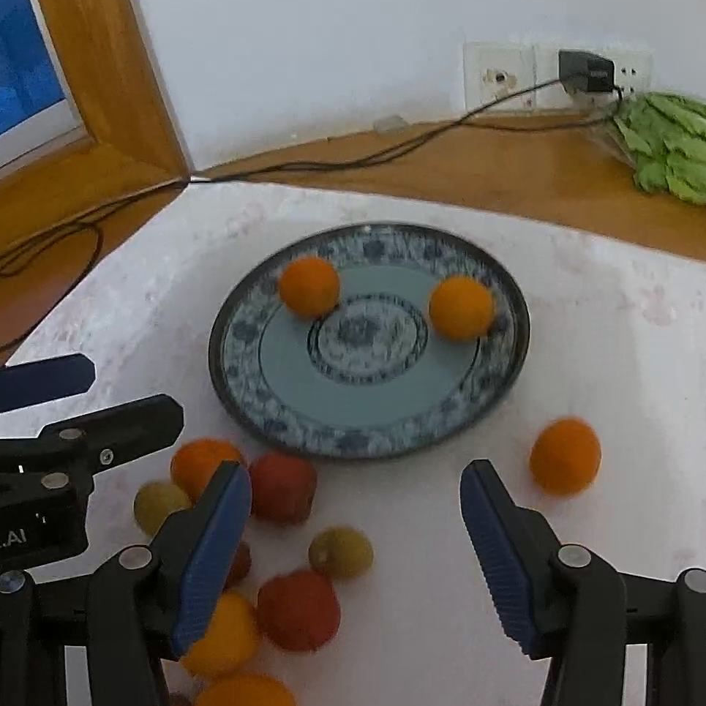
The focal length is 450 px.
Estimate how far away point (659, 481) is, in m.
0.173
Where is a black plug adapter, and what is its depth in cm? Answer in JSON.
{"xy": [582, 71], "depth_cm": 37.1}
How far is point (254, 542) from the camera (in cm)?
18.8
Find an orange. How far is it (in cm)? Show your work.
Location: (460, 302)
Opposite edges: (461, 276), (461, 342)
Apparent size = 342 - 276 = 66 px
True size ≈ 3.4 cm
Distance from the camera = focal length * true size / apparent size = 450 * 3.4 / 66 = 23.2 cm
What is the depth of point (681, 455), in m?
0.178
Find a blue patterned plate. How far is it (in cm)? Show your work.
Location: (363, 381)
Opposite edges: (211, 341), (528, 341)
Apparent size = 528 - 211 = 317 px
True size ≈ 17.4 cm
Distance from the camera = focal length * true size / apparent size = 450 * 17.4 / 317 = 24.7 cm
